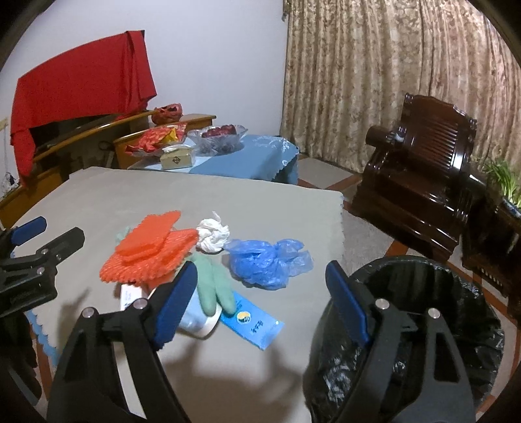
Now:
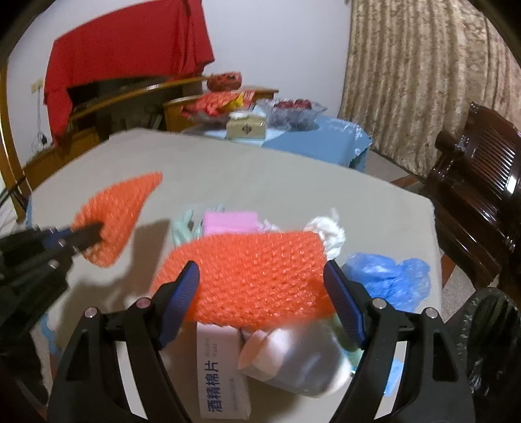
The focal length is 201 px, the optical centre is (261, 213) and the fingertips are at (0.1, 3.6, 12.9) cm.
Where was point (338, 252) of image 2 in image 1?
[225, 243]
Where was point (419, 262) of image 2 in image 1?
[291, 240]
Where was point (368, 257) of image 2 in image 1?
[244, 242]
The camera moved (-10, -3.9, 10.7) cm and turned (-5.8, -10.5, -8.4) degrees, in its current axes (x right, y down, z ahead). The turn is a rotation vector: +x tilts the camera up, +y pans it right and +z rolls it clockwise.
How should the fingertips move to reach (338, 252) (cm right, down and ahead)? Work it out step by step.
Same point in image 1: (225, 243)
Lens distortion: too large to triangulate
Depth by eye ~ 23.5 cm
Right of the camera ~ 9.6 cm
Down from the camera ~ 4.9 cm
Offset = (right, down, depth) - fingertips = (9.6, 4.9, 23.5) - (0.1, 3.6, 12.9) = (9.5, 1.3, 10.6) cm
Is that point where the fingertips would close? no
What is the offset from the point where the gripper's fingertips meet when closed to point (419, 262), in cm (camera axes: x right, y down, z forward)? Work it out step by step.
Same point in image 1: (291, 240)
Lens distortion: too large to triangulate
Depth by eye ~ 18.7 cm
Right of the camera ~ 19.8 cm
Down from the camera ~ 6.1 cm
Offset = (right, down, depth) - fingertips = (19.8, 6.1, 18.7) - (0.1, 3.6, 12.9) = (19.7, 2.5, 5.8) cm
Is that point where the fingertips would close? no
